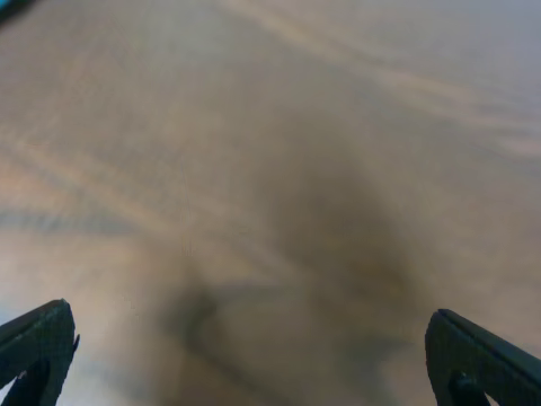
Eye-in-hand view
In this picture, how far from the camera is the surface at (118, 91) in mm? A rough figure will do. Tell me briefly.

Somewhere near 210 millimetres.

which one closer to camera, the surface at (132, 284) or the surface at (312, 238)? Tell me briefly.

Looks like the surface at (132, 284).

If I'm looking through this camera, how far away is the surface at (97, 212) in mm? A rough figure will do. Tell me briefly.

Estimated at 179 millimetres.

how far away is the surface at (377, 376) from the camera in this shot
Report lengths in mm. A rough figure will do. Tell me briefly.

Looks like 194 millimetres.

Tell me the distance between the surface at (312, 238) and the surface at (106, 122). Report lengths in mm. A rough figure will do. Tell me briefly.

Looks like 134 millimetres.

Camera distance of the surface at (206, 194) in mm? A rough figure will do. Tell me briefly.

203 millimetres.

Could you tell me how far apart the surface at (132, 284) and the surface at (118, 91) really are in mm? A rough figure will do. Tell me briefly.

Roughly 114 millimetres in a straight line.

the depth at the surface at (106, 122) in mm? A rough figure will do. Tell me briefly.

Looks like 200 millimetres.

